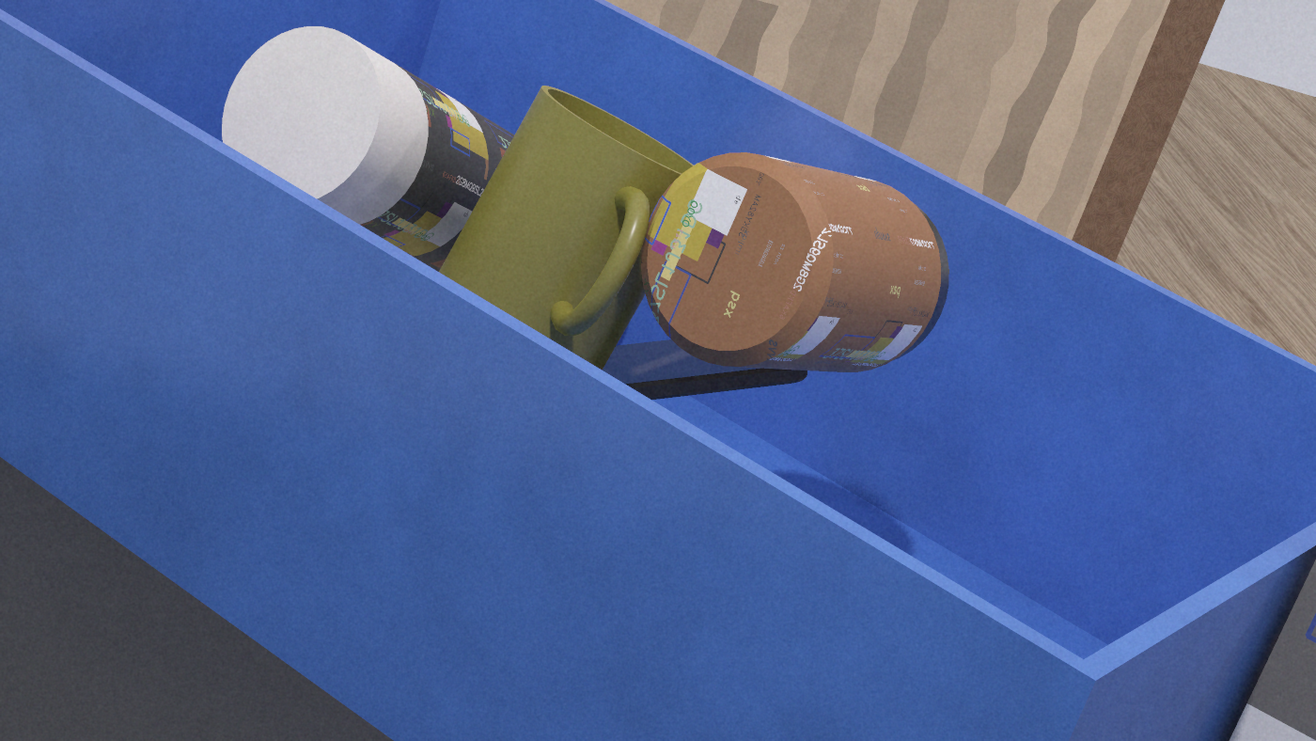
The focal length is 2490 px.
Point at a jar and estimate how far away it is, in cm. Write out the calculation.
Position in the image: (791, 266)
Edge pixels: (772, 367), (817, 167)
Apparent span = √((817 − 772)² + (367 − 167)²) = 205 px
Physical span ≈ 8.2 cm
Distance = focal length × physical span ÷ apparent span = 2490 × 8.2 ÷ 205 = 99.6 cm
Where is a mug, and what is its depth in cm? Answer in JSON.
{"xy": [567, 224], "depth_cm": 101.8}
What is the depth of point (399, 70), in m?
1.045
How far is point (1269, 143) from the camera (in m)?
5.443
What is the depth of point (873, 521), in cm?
123.2
